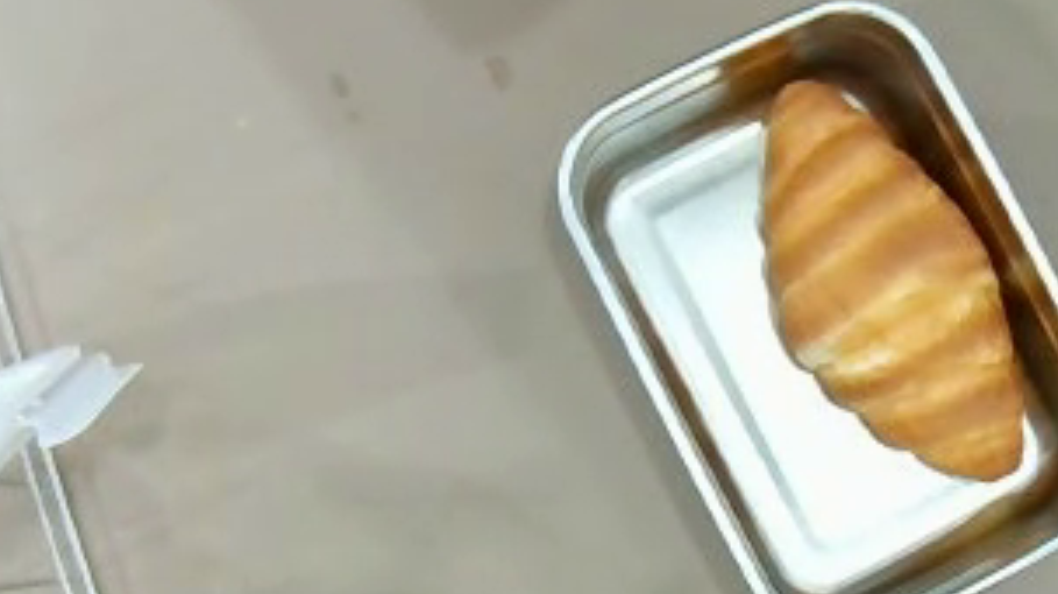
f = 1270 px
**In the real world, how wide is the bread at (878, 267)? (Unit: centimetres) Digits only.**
7.0

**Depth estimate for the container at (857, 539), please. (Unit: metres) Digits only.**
0.427

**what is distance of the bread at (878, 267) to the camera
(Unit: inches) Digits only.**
15.4

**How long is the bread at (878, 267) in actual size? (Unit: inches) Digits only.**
5.0

